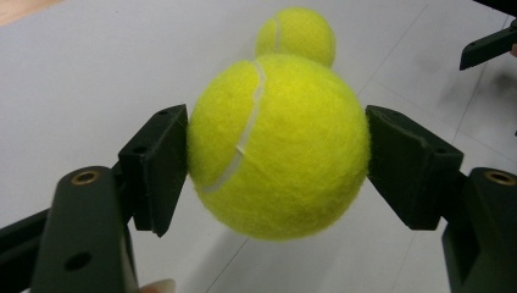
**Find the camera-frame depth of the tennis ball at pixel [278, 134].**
Roughly 80 mm.

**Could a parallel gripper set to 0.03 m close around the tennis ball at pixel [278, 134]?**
no

